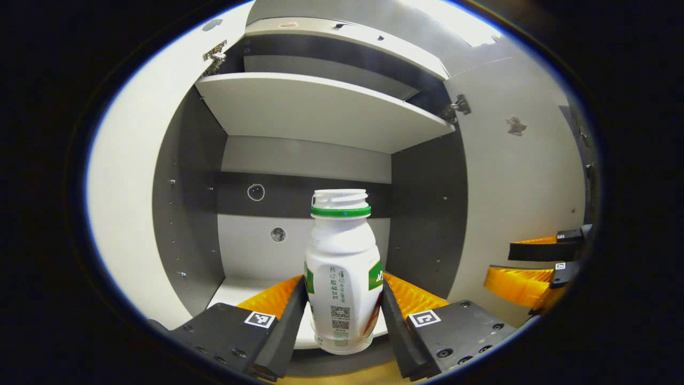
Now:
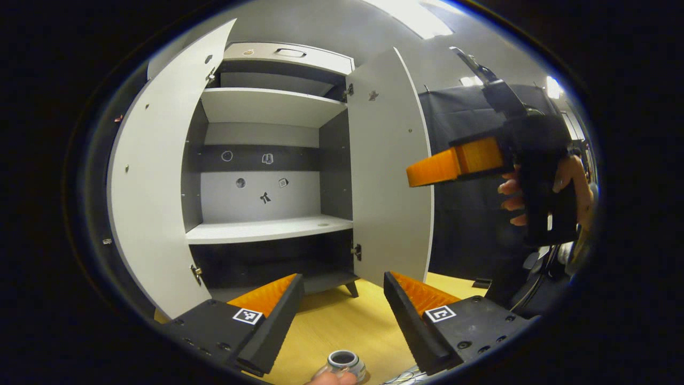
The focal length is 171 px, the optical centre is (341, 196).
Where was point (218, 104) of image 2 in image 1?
[233, 106]
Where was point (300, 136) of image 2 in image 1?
[364, 165]
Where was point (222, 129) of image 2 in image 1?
[248, 148]
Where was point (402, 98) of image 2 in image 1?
[555, 148]
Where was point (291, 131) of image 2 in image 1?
[354, 156]
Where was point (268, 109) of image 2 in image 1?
[325, 121]
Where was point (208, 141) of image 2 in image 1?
[227, 167]
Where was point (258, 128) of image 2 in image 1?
[304, 148]
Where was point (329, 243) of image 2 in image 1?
hidden
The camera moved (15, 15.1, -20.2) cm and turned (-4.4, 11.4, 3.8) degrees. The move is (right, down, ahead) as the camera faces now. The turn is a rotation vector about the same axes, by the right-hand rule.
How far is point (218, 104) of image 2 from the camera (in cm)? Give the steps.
In image 1: (233, 106)
Lens distortion: too large to triangulate
Depth ~ 36.8 cm
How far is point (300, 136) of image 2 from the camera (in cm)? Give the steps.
In image 1: (364, 165)
Lens distortion: too large to triangulate
Depth ~ 69.2 cm
